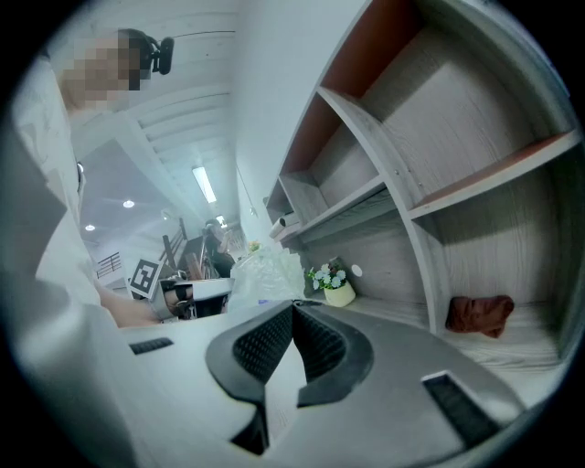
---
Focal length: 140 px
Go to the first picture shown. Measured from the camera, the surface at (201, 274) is 209cm away.
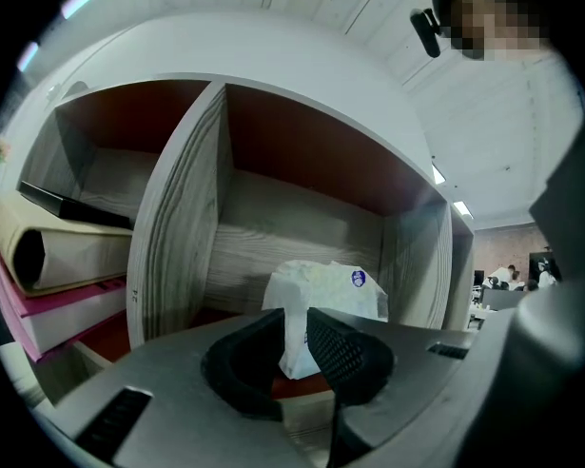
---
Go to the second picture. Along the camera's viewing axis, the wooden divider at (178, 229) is 8cm out.
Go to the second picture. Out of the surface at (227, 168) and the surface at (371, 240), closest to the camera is the surface at (227, 168).
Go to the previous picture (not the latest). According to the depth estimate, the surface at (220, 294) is 20cm from the camera.
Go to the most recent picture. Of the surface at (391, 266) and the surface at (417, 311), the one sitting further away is the surface at (391, 266).
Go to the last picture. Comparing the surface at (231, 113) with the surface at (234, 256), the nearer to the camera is the surface at (231, 113).
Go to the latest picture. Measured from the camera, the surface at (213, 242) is 18cm away.
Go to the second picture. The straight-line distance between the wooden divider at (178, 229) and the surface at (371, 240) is 29cm.
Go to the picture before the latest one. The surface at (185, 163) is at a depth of 180cm.
